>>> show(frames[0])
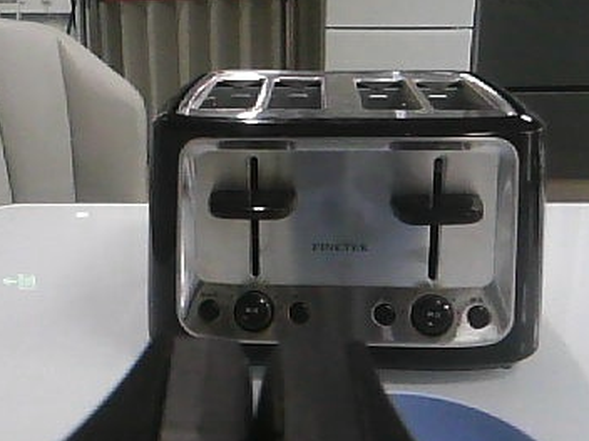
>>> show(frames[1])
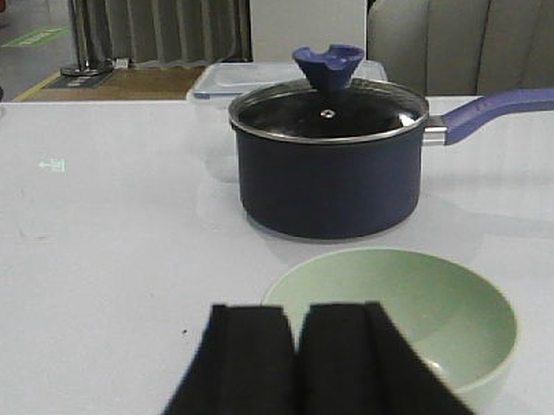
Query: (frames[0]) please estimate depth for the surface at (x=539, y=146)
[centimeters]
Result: Around 51.4 cm
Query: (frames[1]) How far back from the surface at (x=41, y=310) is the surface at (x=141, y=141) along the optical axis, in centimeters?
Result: Around 30.3 cm
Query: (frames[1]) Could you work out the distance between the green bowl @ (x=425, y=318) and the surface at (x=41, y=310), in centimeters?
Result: Around 26.2 cm
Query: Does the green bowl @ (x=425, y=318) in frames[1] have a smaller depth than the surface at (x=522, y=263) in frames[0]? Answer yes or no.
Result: Yes
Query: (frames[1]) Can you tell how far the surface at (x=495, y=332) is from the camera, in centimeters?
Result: Around 36.8 cm
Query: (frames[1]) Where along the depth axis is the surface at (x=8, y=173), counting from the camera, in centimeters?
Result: Around 70.8 cm
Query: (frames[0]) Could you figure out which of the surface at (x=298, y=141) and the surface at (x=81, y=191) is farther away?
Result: The surface at (x=81, y=191)
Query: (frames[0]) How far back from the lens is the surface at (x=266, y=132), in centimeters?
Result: Around 51.2 cm
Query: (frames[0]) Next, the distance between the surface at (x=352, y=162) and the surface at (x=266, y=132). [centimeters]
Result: Around 5.7 cm
